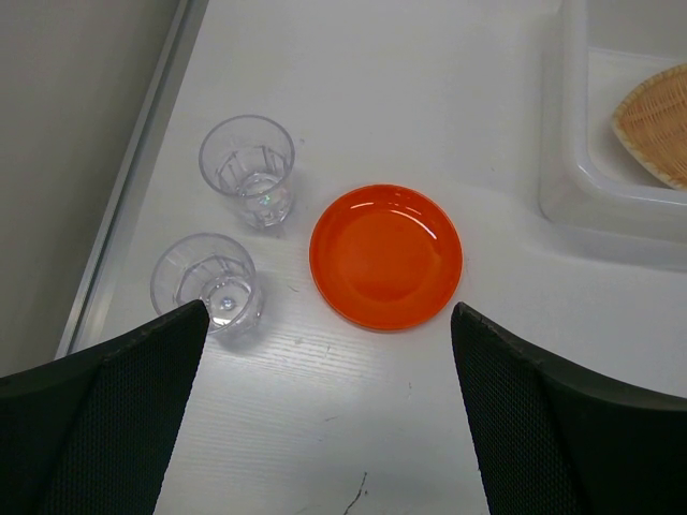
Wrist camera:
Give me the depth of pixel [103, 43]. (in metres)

0.455

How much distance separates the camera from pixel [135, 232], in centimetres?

43.4

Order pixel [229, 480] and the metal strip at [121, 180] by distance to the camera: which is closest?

pixel [229, 480]

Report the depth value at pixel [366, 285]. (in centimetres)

41.9

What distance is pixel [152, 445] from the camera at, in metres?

0.107

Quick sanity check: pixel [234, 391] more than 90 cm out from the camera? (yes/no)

No

